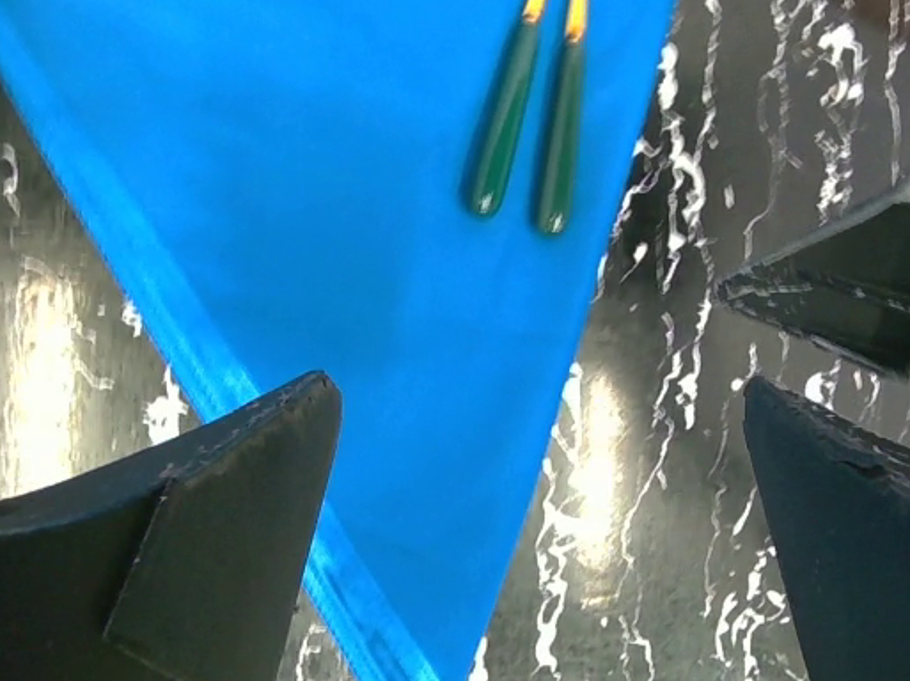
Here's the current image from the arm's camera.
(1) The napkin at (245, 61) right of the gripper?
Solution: no
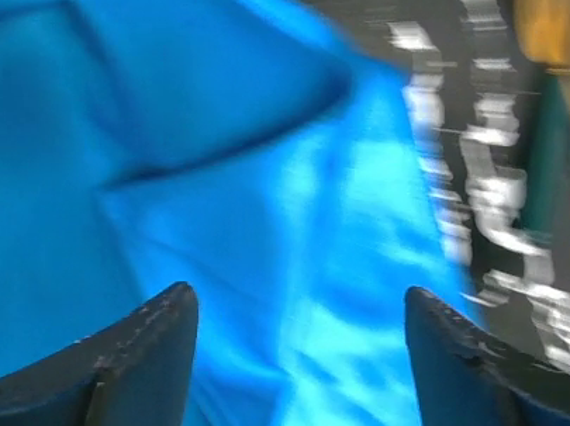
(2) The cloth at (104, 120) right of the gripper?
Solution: no
